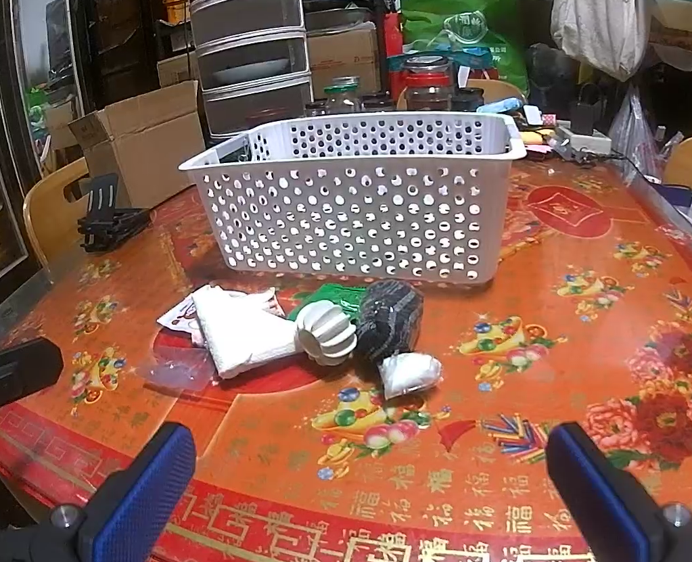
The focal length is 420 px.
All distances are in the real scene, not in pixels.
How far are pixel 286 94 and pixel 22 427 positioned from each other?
0.73 meters

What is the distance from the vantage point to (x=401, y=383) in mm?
244

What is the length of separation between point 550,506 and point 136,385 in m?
0.30

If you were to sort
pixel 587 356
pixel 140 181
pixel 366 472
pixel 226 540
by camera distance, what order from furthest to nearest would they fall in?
pixel 140 181, pixel 587 356, pixel 366 472, pixel 226 540

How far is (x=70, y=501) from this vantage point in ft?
0.66

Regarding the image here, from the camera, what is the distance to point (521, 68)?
106.9cm

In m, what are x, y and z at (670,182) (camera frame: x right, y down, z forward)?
(0.641, -0.208, 0.626)

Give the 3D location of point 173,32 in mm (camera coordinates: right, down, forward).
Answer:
(-595, -846, 1144)

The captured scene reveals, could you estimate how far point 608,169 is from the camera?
62.3 cm

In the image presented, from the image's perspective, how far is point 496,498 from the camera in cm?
18.7

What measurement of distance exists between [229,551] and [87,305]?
354 millimetres

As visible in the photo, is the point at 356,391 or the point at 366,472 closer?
the point at 366,472

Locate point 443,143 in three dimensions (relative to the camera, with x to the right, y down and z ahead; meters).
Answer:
(0.113, -0.163, 0.463)

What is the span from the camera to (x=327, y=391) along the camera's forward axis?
0.895ft

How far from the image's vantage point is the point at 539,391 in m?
0.24

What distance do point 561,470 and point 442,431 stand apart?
151mm

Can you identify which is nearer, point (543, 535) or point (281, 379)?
point (543, 535)

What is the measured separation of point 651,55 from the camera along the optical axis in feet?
2.28

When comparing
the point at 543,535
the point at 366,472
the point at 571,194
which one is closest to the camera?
the point at 543,535

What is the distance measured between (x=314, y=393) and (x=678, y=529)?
0.794ft

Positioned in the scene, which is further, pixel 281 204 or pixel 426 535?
pixel 281 204

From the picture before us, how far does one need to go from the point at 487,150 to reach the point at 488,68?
82.4 cm

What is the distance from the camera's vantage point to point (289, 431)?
24.7 cm
